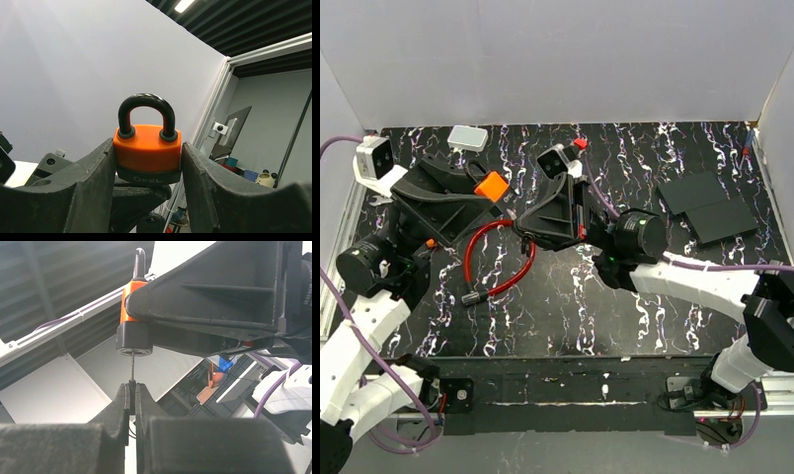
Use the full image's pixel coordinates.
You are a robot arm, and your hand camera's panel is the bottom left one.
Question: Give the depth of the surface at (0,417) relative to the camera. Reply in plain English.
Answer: Roughly 2.10 m.

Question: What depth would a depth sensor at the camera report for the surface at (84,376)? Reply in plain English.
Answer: The depth is 2.40 m.

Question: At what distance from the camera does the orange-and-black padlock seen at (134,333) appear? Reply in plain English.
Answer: The orange-and-black padlock seen at (134,333) sits about 0.12 m away.

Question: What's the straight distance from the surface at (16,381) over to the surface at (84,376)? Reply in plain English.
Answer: Estimated: 0.74 m.

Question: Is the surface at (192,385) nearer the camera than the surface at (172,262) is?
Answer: nope

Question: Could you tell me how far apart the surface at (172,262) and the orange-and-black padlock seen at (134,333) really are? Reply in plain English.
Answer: It comes to 0.68 m.

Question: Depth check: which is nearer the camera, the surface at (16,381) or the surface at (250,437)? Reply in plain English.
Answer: It's the surface at (250,437).

